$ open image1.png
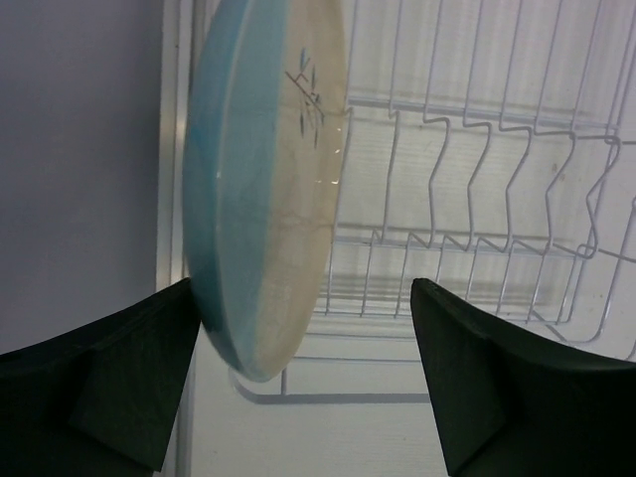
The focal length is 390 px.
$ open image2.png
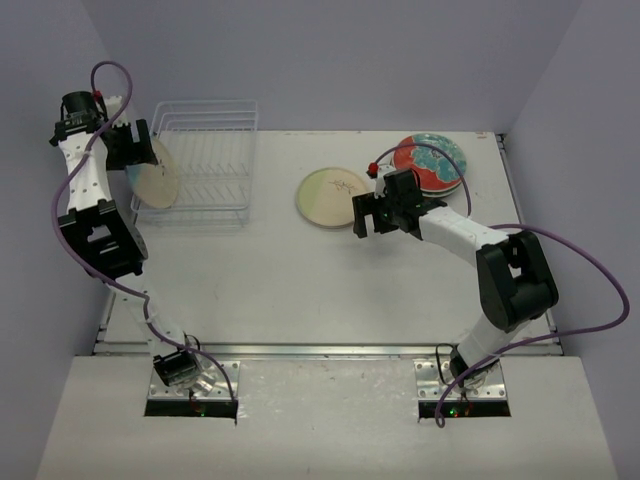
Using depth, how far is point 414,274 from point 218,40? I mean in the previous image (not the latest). 10.7 inches
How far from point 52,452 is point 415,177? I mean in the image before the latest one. 11.7 inches
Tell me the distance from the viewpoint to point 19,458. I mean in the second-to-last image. 2.5 inches
